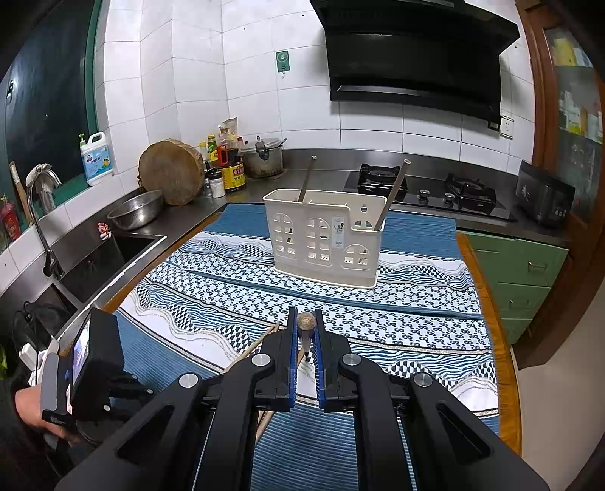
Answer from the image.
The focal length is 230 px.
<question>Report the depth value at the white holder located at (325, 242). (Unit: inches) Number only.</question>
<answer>14.2</answer>
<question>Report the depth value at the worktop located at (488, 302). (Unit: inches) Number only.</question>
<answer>12.6</answer>
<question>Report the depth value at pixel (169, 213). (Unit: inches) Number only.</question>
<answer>33.5</answer>
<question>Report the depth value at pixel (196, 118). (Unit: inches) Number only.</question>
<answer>36.4</answer>
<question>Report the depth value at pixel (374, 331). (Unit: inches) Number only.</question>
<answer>12.1</answer>
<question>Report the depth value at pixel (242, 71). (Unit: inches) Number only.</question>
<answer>39.1</answer>
